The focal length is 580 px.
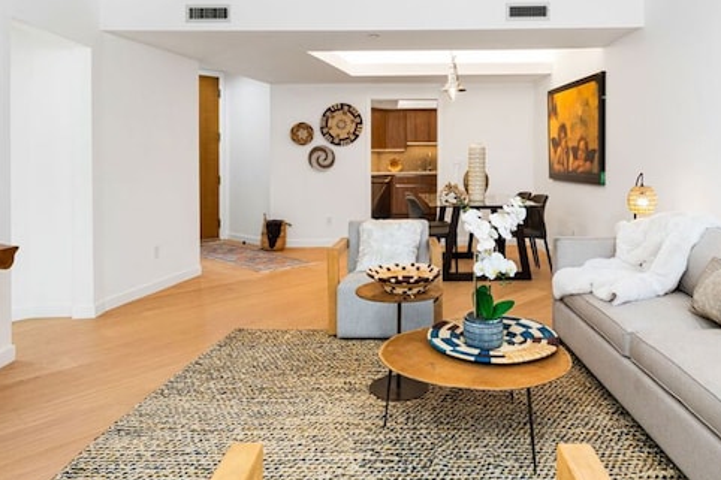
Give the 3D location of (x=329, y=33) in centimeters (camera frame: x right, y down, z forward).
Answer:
(-26, -177, 491)

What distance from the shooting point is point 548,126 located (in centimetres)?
728

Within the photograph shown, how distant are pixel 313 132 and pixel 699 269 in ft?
20.4

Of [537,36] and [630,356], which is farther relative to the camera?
[537,36]

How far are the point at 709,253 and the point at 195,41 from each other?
440 centimetres

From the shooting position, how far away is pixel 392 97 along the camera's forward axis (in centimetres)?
846

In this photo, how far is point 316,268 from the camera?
690 cm

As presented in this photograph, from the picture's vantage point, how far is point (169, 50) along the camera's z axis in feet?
18.6

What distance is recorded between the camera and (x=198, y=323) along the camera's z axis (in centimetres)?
456

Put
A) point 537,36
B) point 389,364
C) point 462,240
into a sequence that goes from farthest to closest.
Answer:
point 462,240, point 537,36, point 389,364

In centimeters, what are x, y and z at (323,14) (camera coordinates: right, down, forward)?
(-30, -187, 473)

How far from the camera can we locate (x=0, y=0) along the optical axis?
3.61m

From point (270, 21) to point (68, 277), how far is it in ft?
8.73

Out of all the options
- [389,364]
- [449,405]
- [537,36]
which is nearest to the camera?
[389,364]

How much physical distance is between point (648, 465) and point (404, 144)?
9135 millimetres

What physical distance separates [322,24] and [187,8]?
1112 millimetres

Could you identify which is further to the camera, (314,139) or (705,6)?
(314,139)

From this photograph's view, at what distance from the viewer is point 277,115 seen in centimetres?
851

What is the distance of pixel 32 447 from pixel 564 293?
2.92 meters

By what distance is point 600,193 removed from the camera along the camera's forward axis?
566 centimetres

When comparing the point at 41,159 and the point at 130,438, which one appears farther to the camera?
the point at 41,159

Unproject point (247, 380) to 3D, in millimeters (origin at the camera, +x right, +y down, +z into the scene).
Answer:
(-631, 787, 3310)

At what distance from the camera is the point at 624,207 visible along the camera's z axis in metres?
5.15
